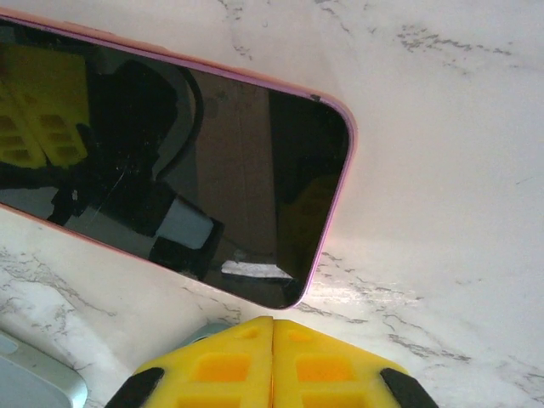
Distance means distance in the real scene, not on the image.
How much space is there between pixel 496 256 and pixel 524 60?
0.195ft

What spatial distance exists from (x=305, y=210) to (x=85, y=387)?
159 mm

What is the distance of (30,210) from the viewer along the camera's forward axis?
0.144 m

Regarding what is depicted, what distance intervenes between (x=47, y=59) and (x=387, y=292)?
146 mm

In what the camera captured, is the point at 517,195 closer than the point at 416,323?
Yes

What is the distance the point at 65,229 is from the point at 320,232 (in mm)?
109

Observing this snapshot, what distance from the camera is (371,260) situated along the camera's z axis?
0.391ft

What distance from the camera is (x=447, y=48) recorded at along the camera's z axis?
3.73 inches

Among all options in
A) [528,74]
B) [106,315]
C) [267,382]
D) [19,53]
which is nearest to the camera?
[267,382]

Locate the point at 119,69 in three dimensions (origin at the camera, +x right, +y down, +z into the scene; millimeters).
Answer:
(-48, -43, 105)

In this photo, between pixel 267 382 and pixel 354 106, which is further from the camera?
pixel 354 106

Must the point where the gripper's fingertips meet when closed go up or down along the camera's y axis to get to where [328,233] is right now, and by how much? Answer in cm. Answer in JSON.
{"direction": "up", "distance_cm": 2.7}

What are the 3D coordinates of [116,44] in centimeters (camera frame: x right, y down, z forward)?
(-5.2, -5.4, 11.1)

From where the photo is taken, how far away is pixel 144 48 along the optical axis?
113mm

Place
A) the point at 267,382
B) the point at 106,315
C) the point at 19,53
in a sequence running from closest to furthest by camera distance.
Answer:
1. the point at 267,382
2. the point at 19,53
3. the point at 106,315

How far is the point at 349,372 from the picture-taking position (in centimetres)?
6.6

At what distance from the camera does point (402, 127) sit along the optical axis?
0.104 meters

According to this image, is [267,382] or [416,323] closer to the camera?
[267,382]

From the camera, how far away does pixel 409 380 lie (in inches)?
2.41

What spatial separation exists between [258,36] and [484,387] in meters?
0.149

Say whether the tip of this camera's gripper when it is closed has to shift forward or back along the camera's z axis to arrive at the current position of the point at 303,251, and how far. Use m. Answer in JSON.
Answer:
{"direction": "forward", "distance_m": 0.020}

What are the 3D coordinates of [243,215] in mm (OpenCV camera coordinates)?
(-9, 3, 108)

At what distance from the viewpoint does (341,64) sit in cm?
10.2

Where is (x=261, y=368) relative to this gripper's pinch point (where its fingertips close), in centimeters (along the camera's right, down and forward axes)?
(-0.3, -0.4, -2.8)

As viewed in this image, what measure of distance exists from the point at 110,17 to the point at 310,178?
89mm

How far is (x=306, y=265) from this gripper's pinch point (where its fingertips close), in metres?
0.034

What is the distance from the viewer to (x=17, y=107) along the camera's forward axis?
4.90 inches
